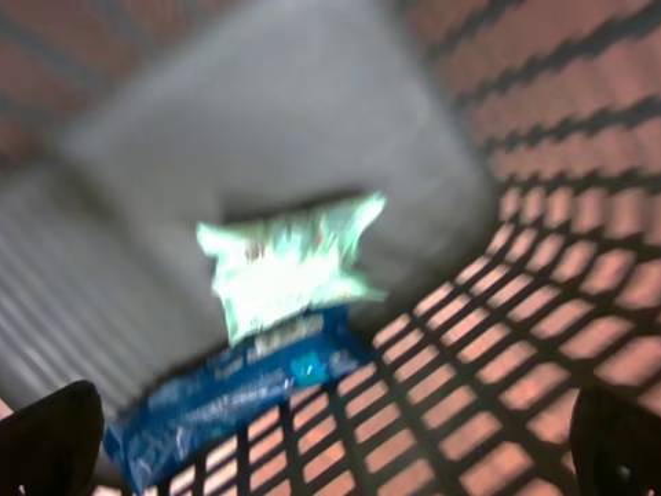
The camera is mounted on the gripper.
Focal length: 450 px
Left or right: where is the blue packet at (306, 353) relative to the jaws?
left
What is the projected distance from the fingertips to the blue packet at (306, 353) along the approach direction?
approximately 6 inches
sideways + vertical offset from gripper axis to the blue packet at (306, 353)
1 inch left, then 5 inches down
